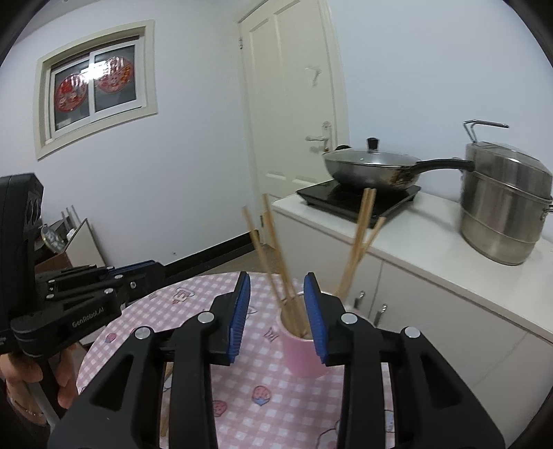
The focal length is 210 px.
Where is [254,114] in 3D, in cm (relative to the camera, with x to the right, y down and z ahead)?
(-15.8, -82.1, 143.3)

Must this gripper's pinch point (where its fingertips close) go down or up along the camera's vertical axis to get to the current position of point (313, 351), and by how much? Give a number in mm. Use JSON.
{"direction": "down", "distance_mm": 102}

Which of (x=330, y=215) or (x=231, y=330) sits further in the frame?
(x=330, y=215)

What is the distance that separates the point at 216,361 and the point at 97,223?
1.681 meters

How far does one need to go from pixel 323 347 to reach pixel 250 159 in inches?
68.69

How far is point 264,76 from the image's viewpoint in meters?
1.186

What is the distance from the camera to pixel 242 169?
1717 mm

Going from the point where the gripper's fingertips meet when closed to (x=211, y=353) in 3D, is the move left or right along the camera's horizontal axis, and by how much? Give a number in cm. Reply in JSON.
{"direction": "left", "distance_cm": 2.3}

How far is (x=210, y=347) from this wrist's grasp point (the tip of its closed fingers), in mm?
71

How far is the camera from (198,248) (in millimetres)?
1712

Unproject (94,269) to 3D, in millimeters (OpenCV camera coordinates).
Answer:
(-160, 39, 136)

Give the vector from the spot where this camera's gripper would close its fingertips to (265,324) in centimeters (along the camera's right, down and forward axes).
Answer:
(-1.9, 13.6, 21.4)

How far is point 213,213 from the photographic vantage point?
170.1 cm

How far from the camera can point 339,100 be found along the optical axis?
0.839 m

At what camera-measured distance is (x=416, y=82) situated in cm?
51.9

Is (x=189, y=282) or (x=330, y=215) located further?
(x=330, y=215)

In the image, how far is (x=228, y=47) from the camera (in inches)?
49.52

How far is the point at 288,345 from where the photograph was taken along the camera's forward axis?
21.7 centimetres

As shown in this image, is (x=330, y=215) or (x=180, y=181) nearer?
(x=330, y=215)

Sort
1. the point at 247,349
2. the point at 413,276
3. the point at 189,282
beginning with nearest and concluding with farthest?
1. the point at 247,349
2. the point at 413,276
3. the point at 189,282

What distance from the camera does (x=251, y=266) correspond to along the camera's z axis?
1.679 meters

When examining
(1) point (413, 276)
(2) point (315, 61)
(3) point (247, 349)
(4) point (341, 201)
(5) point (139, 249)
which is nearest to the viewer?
(3) point (247, 349)

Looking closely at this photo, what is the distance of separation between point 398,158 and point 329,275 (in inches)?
16.74

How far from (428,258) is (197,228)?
1612mm

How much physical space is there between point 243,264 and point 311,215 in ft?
4.057

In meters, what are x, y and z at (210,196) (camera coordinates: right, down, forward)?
(-0.517, -0.230, 1.634)

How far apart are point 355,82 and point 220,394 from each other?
1.085m
